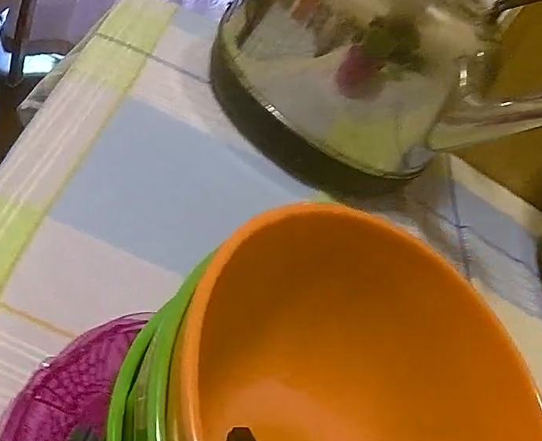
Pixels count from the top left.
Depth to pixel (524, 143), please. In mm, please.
Looking through the camera, pixel (524, 143) is about 653 millimetres away.
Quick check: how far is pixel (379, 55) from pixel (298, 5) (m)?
Measured point to point, pixel (379, 55) and pixel (298, 5) are 0.069 metres apart.
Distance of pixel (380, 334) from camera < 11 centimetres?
no
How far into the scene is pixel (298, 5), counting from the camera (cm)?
The distance between the lens and pixel (298, 5) is 41.6 centimetres.
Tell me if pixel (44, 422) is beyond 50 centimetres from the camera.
no
